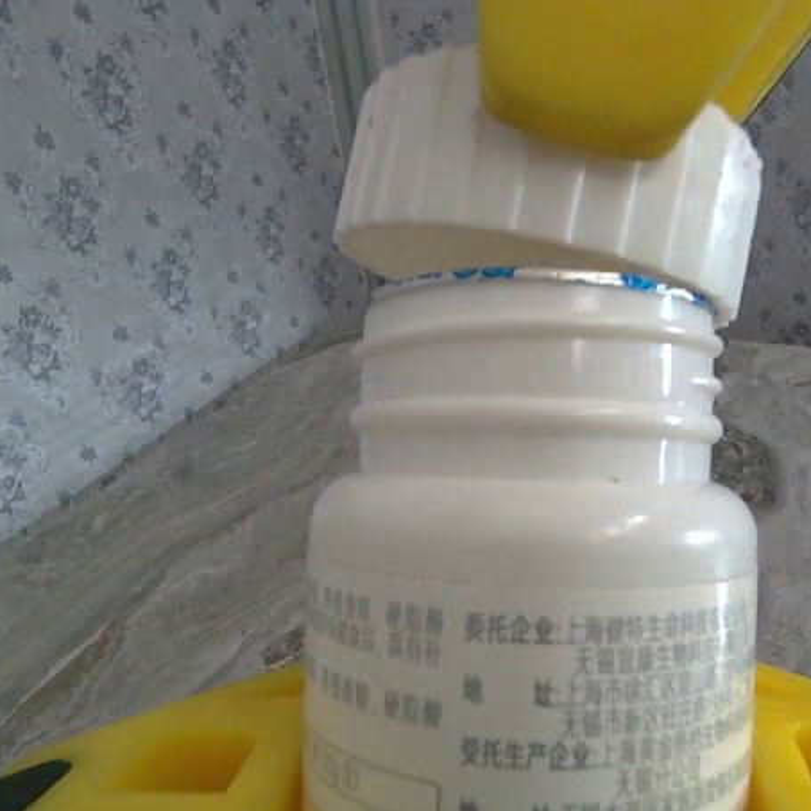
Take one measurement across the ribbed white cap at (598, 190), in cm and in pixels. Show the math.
True size ≈ 3.8 cm
Opposite edges: (353, 149), (754, 216)
Size in pixels = √((754 − 353)² + (216 − 149)²) = 407 px
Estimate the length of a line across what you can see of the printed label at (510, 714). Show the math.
True size ≈ 3.8 cm
Opposite edges: (307, 711), (751, 718)
Size in pixels = √((751 − 307)² + (718 − 711)²) = 444 px
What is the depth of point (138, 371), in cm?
51.2
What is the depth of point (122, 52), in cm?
46.9
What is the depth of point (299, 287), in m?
0.663
